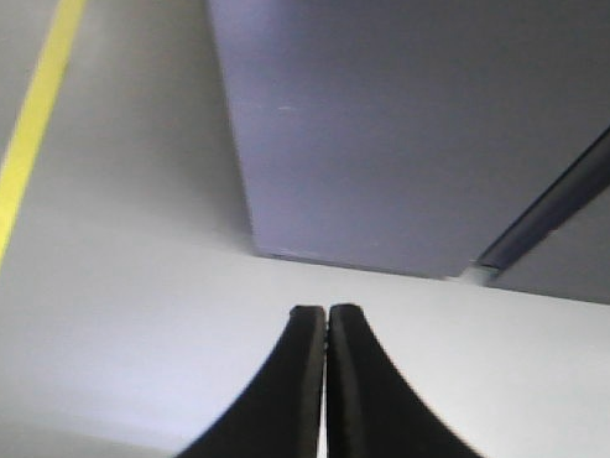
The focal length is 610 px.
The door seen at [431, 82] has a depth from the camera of 52.9 centimetres.
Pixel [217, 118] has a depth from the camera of 120.1 centimetres.
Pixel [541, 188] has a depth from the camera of 69.2 centimetres.
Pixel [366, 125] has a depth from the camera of 61.3 centimetres.
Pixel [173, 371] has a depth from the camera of 105.6 centimetres.
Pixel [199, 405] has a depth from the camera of 104.0 centimetres.
